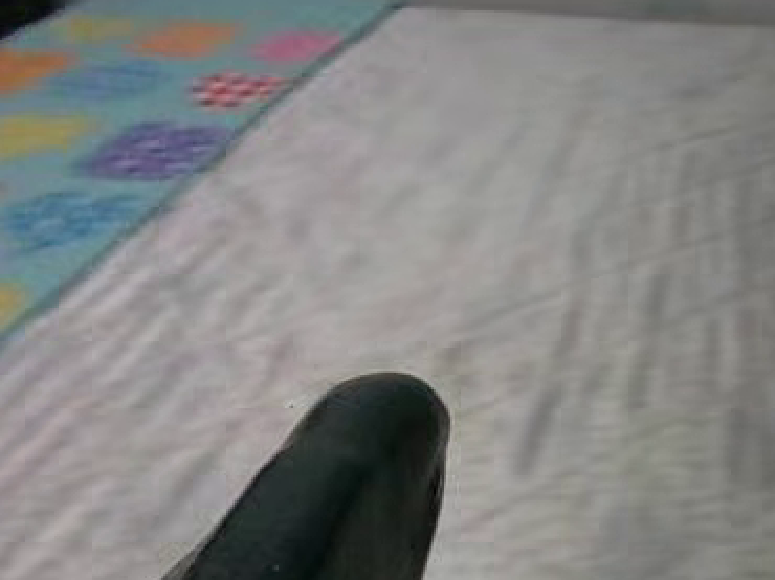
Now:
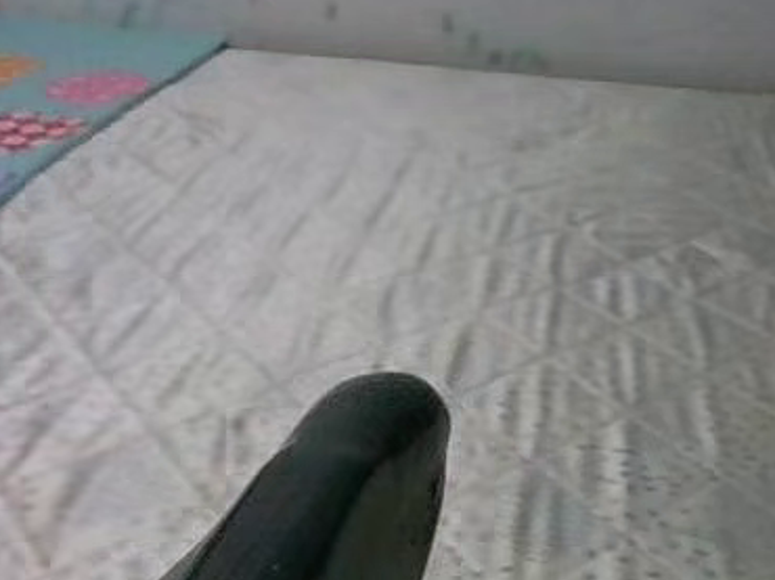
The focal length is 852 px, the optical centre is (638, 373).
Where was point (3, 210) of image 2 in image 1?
[225, 160]
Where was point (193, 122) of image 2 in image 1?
[381, 76]
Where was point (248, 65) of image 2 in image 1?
[424, 22]
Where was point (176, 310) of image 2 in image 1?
[388, 251]
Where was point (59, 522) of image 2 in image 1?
hidden
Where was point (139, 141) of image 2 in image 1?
[335, 95]
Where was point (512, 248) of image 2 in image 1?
[694, 192]
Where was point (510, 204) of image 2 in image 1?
[688, 149]
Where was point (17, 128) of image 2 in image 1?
[228, 87]
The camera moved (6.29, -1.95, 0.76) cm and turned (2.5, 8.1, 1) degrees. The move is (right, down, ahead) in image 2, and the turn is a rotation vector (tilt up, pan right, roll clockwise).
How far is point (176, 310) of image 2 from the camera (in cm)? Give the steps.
Same point in image 1: (388, 251)
Lens distortion: small
Without the rotation = (388, 251) rotated by (-2.5, -8.1, -1) degrees = (250, 289)
Shift in x = 250 − 176 = 74 px
Pixels from centre = 250 − 638 = -388 px
Depth = (focal length × move right − pixels from centre × move ahead) / shift = (852 × 6.29 − (-388) × 0.76) / 74 = (5359.08 − (-294.88)) / 74 = 5653.96 / 74 = 76.4 cm
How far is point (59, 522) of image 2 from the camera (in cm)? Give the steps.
Same point in image 1: hidden, so can't triangulate
Depth by eye ≈ 55.3 cm
